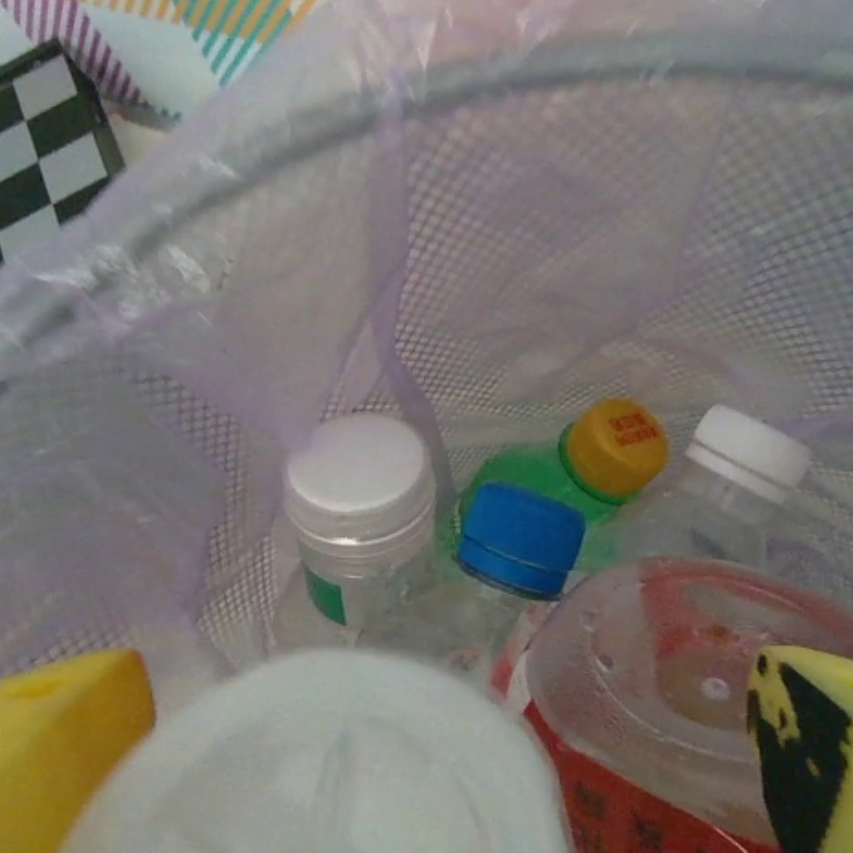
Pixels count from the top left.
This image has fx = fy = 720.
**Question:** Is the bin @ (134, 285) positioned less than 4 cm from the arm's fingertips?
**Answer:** no

